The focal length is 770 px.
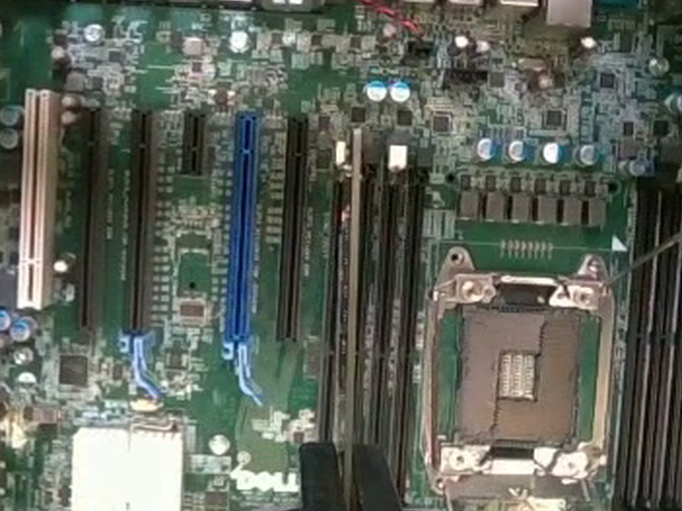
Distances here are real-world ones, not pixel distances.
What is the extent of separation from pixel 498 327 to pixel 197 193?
135 millimetres

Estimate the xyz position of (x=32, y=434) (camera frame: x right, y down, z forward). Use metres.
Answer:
(-0.128, 0.074, 0.310)

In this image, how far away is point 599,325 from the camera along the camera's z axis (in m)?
0.32

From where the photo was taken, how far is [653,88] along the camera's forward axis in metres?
0.32

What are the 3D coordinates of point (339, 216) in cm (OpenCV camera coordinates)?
(-0.1, -1.6, 30.9)

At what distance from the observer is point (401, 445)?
0.32m

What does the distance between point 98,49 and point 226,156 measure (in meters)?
0.07

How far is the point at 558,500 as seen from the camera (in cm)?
32.7

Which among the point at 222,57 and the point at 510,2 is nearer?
the point at 510,2

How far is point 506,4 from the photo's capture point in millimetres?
285

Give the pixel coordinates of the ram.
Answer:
(352, 282)

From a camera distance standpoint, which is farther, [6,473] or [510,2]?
[6,473]

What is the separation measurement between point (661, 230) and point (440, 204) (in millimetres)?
91

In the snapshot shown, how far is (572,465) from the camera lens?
0.33 meters

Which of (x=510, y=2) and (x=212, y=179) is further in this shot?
(x=212, y=179)

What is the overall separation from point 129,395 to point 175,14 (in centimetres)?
15.7

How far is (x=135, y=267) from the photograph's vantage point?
0.30 m

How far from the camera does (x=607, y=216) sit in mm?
321
